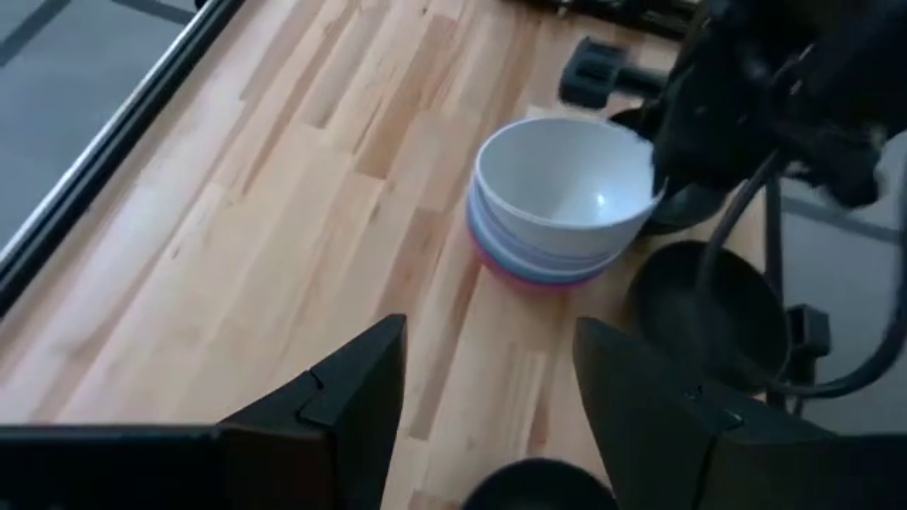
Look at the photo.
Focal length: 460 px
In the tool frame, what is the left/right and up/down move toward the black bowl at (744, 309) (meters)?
right: 0.273 meters; down: 0.145 meters

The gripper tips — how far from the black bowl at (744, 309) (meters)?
0.437 meters

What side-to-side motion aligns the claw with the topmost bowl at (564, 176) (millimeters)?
right: 87 millimeters

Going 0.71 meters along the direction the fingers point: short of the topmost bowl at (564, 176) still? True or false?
false

